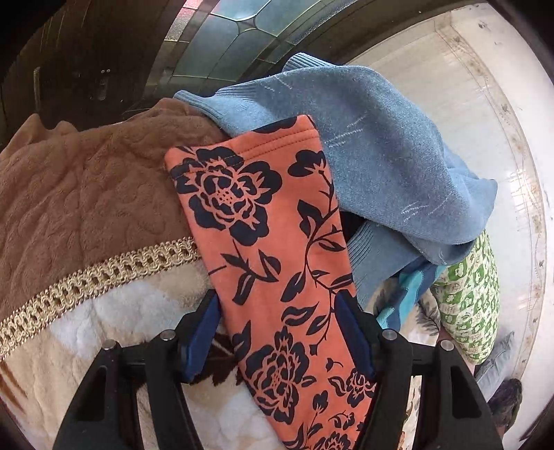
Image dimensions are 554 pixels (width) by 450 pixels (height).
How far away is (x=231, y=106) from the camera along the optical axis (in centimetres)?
15.9

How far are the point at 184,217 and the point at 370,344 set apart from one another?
0.116 m

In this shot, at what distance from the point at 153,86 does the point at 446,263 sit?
69.1 cm

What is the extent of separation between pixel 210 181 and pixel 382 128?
5.52 inches

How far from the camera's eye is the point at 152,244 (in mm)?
100

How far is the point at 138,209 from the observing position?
0.099 metres

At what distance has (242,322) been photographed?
0.395 ft

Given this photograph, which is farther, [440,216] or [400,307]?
[400,307]

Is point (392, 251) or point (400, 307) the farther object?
point (400, 307)

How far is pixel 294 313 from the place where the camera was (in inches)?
6.00

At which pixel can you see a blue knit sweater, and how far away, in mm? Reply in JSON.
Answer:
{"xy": [381, 156], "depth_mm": 154}

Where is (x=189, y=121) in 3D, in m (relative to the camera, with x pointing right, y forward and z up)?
(-0.065, 0.133, 0.088)

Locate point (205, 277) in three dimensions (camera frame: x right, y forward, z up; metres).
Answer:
(-0.041, 0.117, -0.023)

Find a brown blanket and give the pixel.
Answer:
(87, 190)

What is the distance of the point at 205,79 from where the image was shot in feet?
1.484

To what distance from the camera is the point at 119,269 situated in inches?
3.32

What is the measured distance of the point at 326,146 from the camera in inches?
6.40

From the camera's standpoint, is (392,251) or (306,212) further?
(392,251)

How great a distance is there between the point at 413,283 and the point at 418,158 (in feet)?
0.619
